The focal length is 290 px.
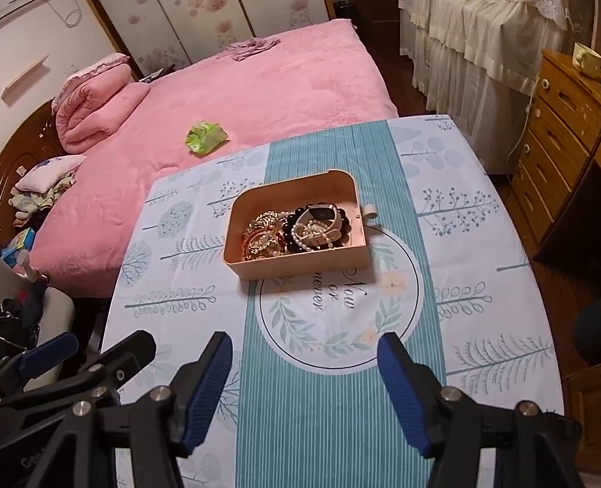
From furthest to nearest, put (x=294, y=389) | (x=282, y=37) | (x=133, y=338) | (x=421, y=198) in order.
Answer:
(x=282, y=37), (x=421, y=198), (x=294, y=389), (x=133, y=338)

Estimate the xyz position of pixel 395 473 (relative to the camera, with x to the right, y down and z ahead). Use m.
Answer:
(0.093, 0.224, 0.202)

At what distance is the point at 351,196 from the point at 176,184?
38.3 centimetres

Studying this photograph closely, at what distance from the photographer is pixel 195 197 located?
51.7cm

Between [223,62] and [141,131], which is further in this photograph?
[223,62]

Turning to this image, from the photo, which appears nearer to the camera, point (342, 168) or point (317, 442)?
point (317, 442)

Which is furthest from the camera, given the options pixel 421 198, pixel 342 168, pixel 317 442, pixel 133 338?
pixel 342 168

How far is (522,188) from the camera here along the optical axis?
2.919ft

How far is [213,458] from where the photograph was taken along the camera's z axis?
252mm

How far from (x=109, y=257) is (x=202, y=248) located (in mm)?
577

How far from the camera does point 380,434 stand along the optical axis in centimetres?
23.0

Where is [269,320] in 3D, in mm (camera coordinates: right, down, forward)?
(-38, 93, 336)

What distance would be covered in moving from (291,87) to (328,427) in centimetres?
104.3

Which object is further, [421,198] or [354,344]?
[421,198]

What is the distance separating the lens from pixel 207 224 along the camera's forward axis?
0.46 metres

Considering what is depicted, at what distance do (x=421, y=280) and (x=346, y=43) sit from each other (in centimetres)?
130.5

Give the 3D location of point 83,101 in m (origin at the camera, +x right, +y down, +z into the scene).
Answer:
(-1.395, -0.948, 1.278)

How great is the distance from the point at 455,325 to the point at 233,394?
26.4cm

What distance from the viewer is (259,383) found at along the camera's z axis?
0.964ft

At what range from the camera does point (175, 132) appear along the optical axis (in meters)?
1.03

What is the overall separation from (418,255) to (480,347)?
5.32 inches

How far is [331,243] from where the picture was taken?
13.77 inches

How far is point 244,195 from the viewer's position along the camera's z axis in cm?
41.1
